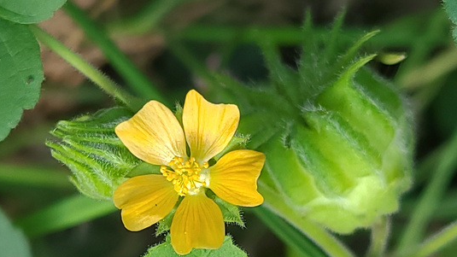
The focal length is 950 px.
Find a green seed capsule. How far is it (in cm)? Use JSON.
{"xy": [344, 152], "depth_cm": 11.8}
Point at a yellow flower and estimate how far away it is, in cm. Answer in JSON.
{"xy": [187, 172], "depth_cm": 11.6}
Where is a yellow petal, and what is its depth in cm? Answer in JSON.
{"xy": [207, 125], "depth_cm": 11.3}
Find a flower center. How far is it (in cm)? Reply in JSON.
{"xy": [184, 175], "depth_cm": 11.6}
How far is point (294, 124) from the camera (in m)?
0.119
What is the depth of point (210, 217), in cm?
11.2
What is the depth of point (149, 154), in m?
0.114
